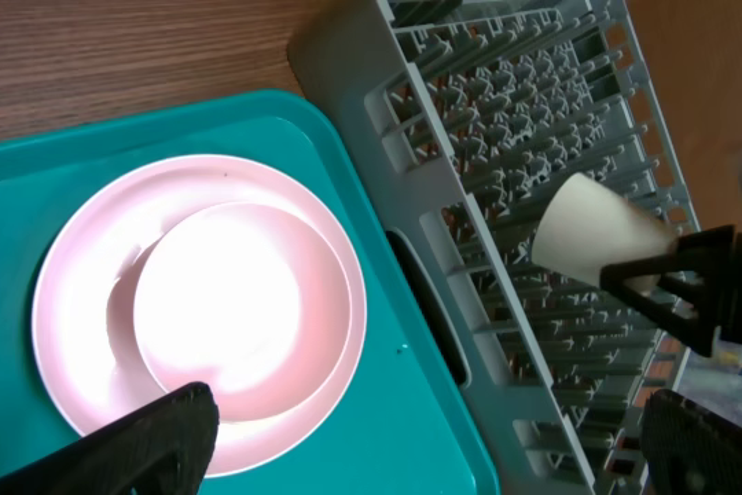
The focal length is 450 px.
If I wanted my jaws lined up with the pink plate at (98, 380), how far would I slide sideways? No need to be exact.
Left: 17 cm.
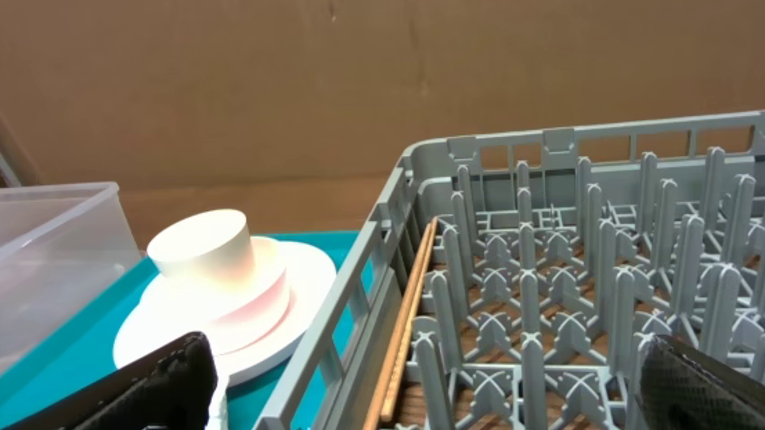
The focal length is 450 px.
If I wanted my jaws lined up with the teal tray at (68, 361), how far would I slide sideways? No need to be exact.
Left: 31 cm.
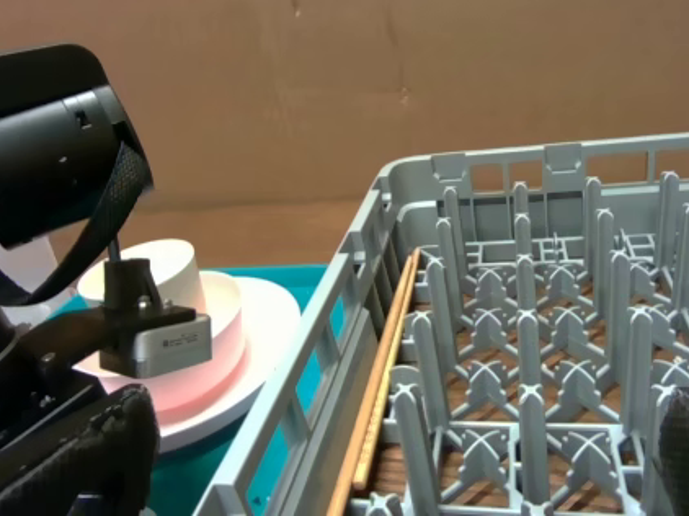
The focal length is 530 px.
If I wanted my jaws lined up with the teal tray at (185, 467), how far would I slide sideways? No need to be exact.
Left: 14 cm.
